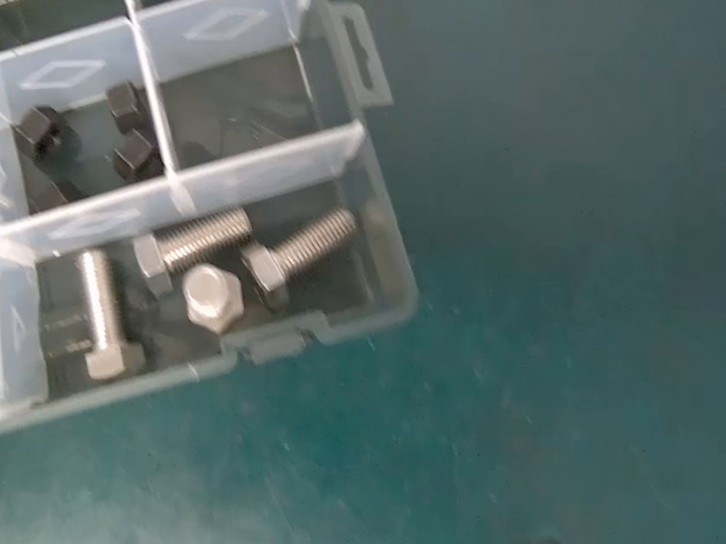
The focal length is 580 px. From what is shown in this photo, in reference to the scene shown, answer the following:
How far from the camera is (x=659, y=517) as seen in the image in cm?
27.6

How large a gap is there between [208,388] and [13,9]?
19.6 cm

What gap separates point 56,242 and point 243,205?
8.2 cm

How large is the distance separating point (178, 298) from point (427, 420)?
0.387 feet

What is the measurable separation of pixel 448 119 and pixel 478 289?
0.249 feet

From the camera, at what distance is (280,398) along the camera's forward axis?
25.4cm

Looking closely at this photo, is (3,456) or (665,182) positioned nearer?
(3,456)

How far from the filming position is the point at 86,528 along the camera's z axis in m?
0.231

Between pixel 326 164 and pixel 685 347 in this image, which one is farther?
pixel 685 347

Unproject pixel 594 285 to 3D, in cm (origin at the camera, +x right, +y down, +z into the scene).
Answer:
(9.7, 0.5, 28.7)

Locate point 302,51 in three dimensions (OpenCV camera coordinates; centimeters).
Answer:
(-3.0, -9.7, 27.0)

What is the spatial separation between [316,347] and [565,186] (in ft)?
0.438

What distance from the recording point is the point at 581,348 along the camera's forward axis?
281 millimetres

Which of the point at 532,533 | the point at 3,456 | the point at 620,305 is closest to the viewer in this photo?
the point at 3,456

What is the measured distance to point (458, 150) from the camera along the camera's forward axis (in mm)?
285

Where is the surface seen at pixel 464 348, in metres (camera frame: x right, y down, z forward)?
(0.041, 0.031, 0.272)

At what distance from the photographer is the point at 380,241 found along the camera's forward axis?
0.235 metres

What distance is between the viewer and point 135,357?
0.227 metres

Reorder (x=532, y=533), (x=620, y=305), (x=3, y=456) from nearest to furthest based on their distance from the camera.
(x=3, y=456)
(x=532, y=533)
(x=620, y=305)

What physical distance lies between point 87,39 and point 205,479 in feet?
0.579

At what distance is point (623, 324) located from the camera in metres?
0.286

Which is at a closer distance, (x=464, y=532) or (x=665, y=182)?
(x=464, y=532)

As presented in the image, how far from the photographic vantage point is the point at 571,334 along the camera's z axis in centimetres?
28.1
